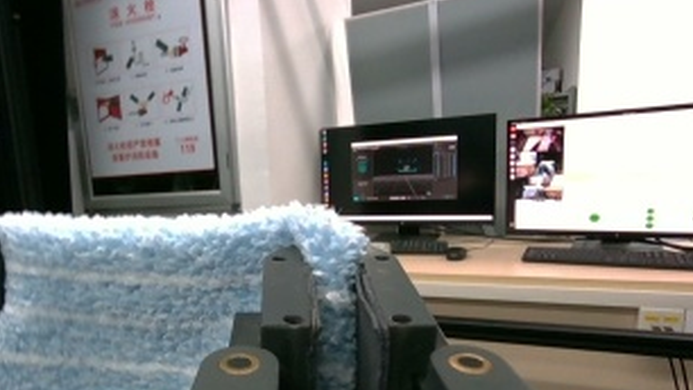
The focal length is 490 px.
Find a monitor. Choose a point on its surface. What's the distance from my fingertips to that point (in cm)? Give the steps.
Where the fingertips would meet: pixel (323, 282), depth ~ 11.2 cm
Monitor: pixel (630, 175), depth ~ 136.6 cm
Ahead = object depth - fingertip depth = 136.6 - 11.2 = 125.4 cm
Right of the fingertips ~ 95.9 cm
Down from the fingertips ~ -22.4 cm
Total distance = sqrt(ahead**2 + right**2 + down**2) = sqrt(125.4**2 + 95.9**2 + (-22.4)**2) = 159.4 cm
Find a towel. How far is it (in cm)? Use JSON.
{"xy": [130, 286], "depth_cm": 13.4}
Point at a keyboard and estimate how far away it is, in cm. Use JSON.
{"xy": [540, 255], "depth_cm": 139.0}
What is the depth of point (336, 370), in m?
0.097
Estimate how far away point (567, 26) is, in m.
3.311
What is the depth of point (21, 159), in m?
1.461
